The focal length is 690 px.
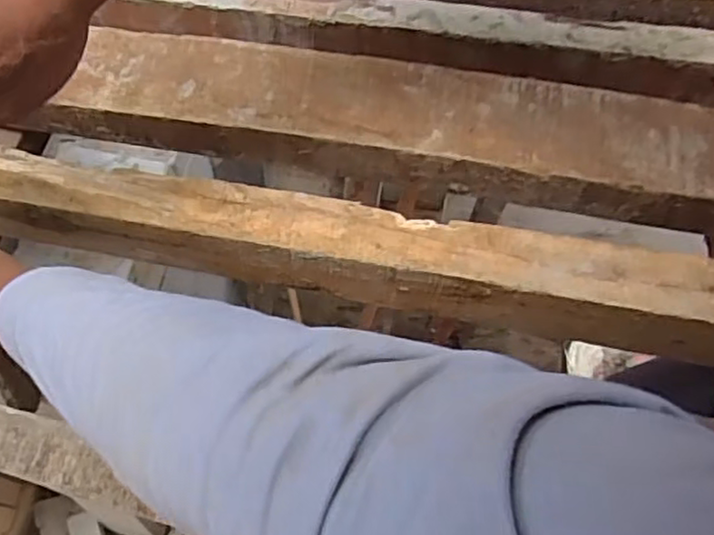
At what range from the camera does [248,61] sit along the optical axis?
49.7cm

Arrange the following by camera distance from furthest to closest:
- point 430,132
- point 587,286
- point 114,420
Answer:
point 430,132 > point 587,286 > point 114,420

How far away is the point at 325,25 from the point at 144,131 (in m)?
0.16

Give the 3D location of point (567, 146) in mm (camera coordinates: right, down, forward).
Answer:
(136, -80, 475)

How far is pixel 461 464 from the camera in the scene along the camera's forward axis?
172 mm

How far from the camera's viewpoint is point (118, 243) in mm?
460

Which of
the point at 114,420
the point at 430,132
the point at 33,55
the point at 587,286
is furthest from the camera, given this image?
the point at 430,132

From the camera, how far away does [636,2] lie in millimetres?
531

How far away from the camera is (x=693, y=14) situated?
527mm

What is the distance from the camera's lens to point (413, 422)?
189 millimetres

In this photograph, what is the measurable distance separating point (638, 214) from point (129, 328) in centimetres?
35.9

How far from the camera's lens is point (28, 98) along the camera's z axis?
0.31 m

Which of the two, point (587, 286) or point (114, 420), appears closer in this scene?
point (114, 420)

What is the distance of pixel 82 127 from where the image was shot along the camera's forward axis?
0.50 metres

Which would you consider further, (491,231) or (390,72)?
(390,72)

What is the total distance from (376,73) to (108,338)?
1.021ft

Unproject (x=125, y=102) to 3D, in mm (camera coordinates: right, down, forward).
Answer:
(-168, -119, 481)

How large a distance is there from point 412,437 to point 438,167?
0.32m

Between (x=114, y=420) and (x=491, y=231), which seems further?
(x=491, y=231)

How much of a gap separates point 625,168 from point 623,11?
0.450 ft

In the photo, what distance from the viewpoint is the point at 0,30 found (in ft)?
0.91

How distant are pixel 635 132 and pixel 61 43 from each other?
0.37 metres

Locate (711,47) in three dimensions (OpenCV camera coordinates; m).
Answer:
(0.241, -0.152, 0.510)
